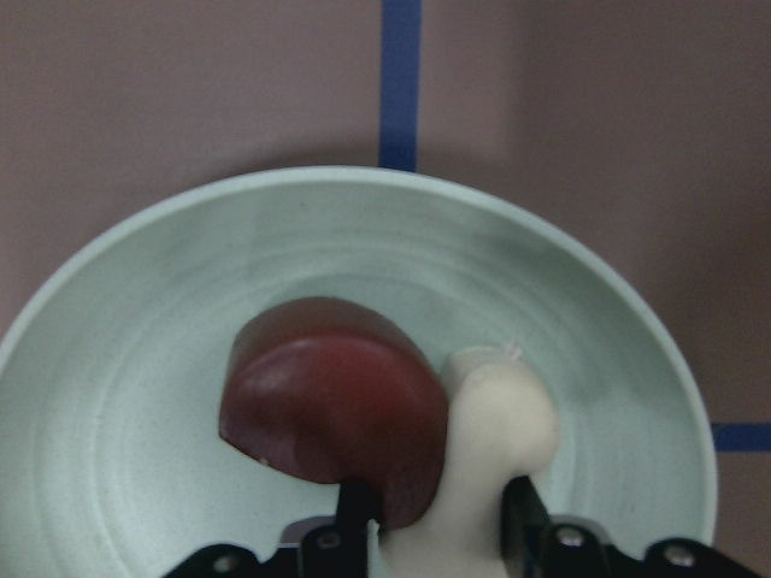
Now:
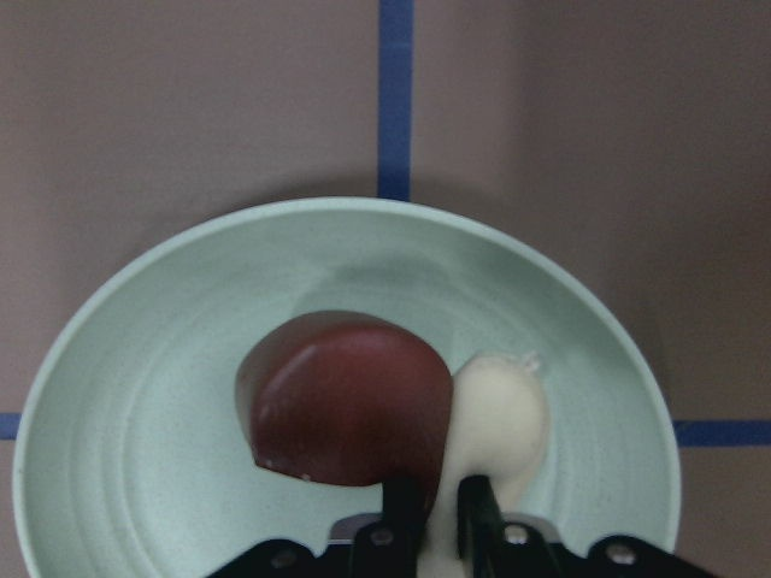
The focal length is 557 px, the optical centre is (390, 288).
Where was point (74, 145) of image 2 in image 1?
[32, 105]
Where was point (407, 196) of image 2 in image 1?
[413, 166]
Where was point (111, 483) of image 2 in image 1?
[81, 486]
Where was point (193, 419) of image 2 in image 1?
[172, 417]
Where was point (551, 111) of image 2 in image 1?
[579, 71]
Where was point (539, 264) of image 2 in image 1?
[565, 246]
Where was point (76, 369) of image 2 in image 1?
[35, 361]
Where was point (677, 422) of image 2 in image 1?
[709, 423]
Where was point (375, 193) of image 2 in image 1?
[376, 162]
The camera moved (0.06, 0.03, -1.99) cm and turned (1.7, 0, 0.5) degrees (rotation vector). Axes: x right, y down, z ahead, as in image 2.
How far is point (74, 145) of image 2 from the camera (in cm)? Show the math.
Same point in image 1: (32, 105)
Lens distortion: small
Corrected for the turn = (32, 105) rotated by (-1.7, 0, -0.5) degrees = (34, 126)
Parallax in x = 34 - 74 = -40 px
Pixels from centre = 34 - 390 = -356 px
Depth = (focal length · move right - pixels from centre · move ahead) / parallax = (557 · 0.06 - (-356) · (-1.99)) / (-40) = (33.42 - 708.44) / (-40) = -675.02 / (-40) = 16.9 cm
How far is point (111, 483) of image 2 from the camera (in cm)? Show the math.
Same point in image 1: (81, 486)
Lens distortion: small
Corrected for the turn = (81, 486) rotated by (-1.7, 0, -0.5) degrees = (79, 508)
Parallax in x = 79 - 111 = -32 px
Pixels from centre = 79 - 390 = -311 px
Depth = (focal length · move right - pixels from centre · move ahead) / parallax = (557 · 0.06 - (-311) · (-1.99)) / (-32) = (33.42 - 618.89) / (-32) = -585.47 / (-32) = 18.3 cm
